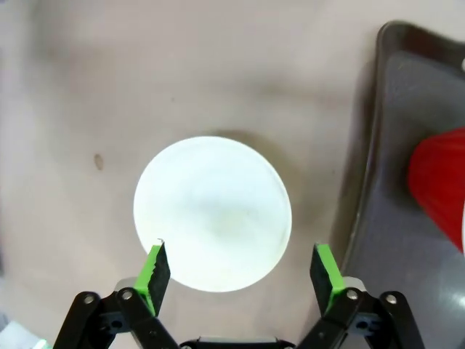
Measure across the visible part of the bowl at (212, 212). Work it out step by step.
Real size ~ 11.4 cm
Edges: (156, 155), (270, 270)
Size in the image = sqrt((270 - 156)**2 + (270 - 155)**2) = 162 px
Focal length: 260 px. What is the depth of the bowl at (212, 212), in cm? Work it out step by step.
Distance from the camera = focal length * real size / size in the image = 260 * 11.4 / 162 = 18.3 cm
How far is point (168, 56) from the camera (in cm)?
21.1
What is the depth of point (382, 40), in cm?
15.8
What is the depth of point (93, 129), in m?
0.234
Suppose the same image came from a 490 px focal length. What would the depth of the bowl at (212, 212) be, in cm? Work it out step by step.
Distance from the camera = focal length * real size / size in the image = 490 * 11.4 / 162 = 34.5 cm
